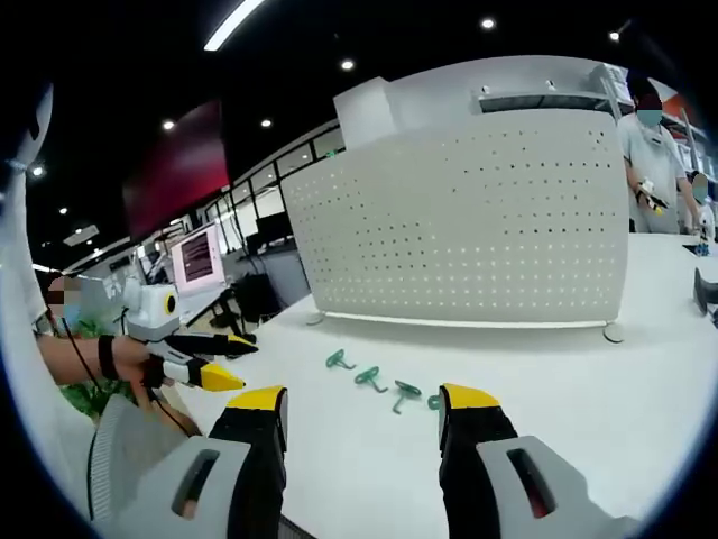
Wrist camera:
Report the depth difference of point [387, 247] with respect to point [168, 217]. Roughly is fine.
Just about -15 centimeters.
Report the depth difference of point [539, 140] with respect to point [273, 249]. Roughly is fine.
Estimated -241 centimeters.
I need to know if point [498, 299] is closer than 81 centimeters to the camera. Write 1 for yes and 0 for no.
1
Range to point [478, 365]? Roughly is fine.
Looks like 32 centimeters.
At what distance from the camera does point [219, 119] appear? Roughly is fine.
51 centimeters from the camera.
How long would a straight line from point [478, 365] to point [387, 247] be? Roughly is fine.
Roughly 27 centimeters.
